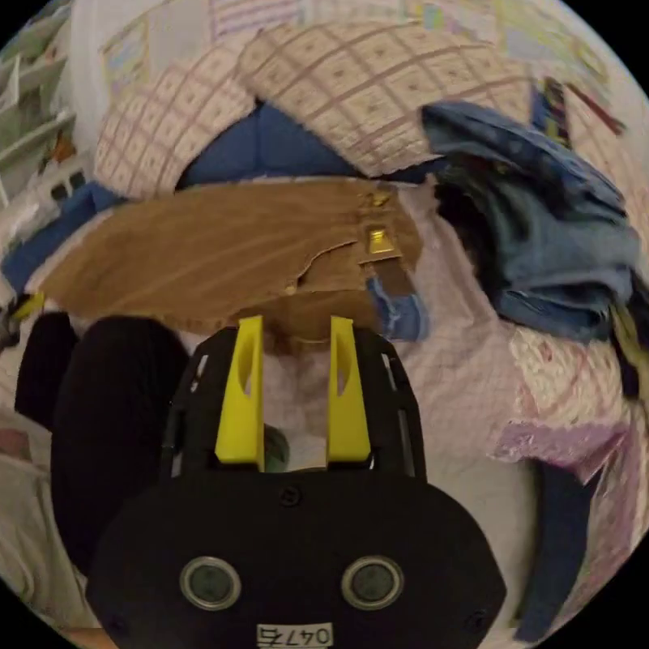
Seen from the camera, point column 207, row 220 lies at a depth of 50 centimetres.
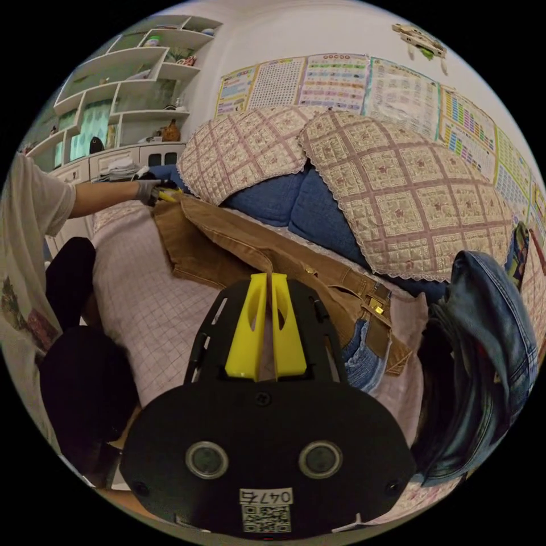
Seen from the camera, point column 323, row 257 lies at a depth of 54 centimetres.
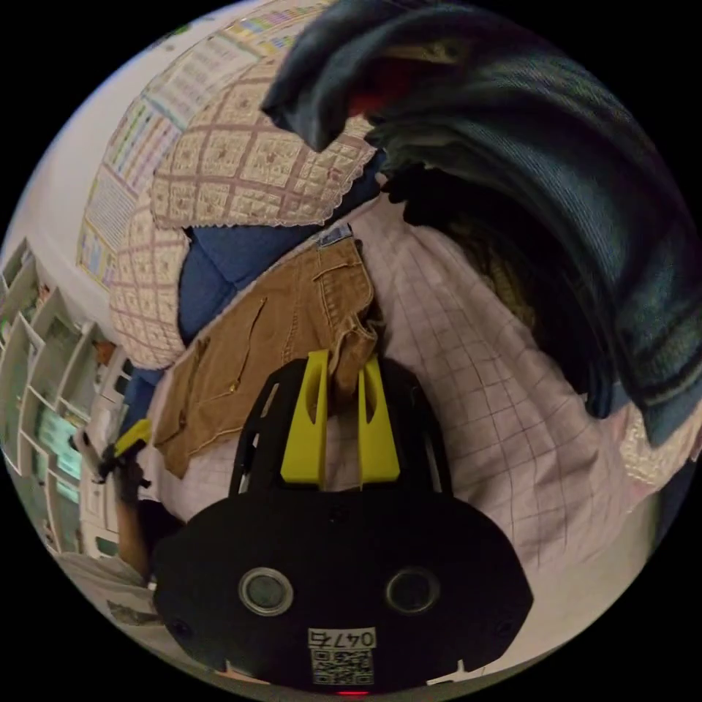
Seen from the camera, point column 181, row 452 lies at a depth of 31 centimetres.
